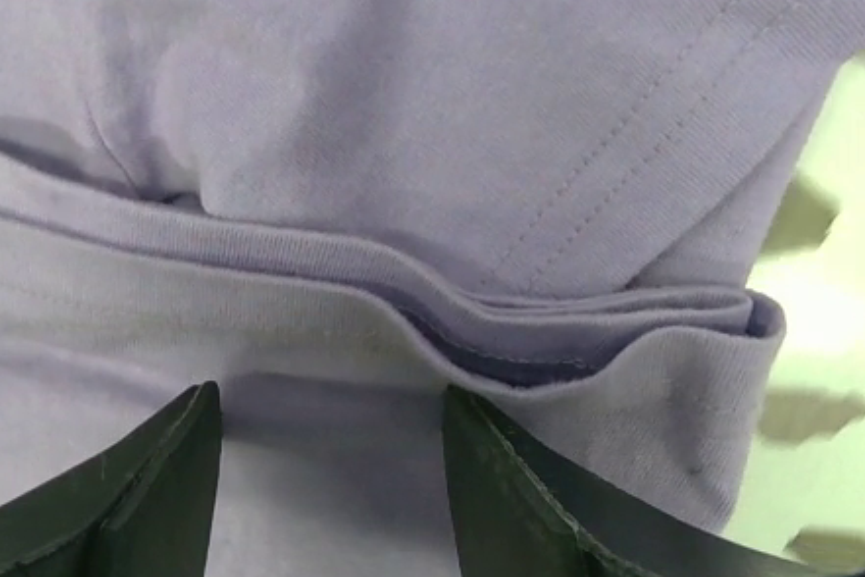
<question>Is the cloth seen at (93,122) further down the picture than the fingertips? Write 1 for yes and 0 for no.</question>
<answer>0.</answer>
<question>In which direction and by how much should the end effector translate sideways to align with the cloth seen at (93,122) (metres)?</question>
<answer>Left 0.044 metres.</answer>
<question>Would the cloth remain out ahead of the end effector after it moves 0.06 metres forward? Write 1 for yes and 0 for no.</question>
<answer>0</answer>
